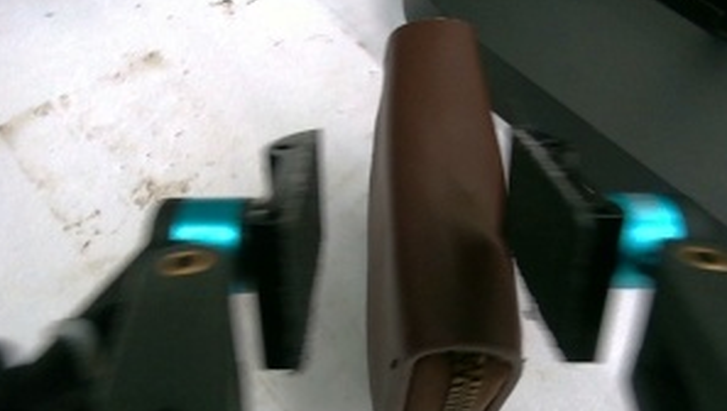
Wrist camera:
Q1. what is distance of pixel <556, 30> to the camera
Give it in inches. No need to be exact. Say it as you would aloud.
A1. eleven inches

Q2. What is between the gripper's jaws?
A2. A brown item with a zipper is between the gripper's jaws.

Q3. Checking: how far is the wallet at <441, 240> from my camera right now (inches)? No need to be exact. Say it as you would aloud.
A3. four inches

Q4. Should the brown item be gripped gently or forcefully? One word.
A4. Gently

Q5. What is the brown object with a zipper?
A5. A brown zippered wallet or case.

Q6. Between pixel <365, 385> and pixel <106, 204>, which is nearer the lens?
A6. pixel <365, 385>

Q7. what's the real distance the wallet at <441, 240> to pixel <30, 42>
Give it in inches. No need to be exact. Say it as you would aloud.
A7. nine inches

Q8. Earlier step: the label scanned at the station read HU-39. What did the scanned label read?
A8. The scanned label read HU-39.

